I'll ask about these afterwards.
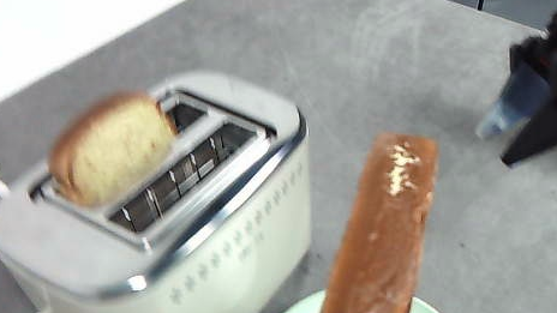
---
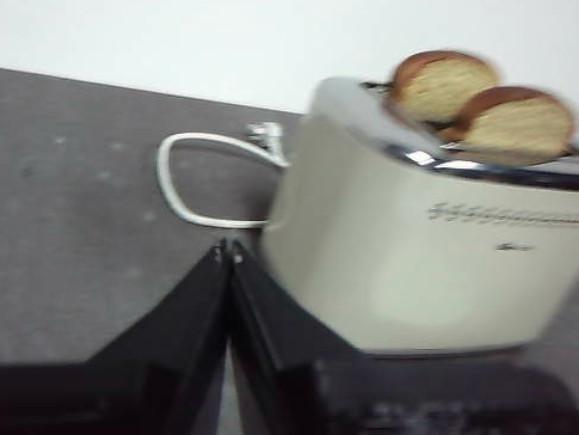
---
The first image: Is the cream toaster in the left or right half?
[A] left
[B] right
[A] left
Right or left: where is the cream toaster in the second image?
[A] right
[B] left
[A] right
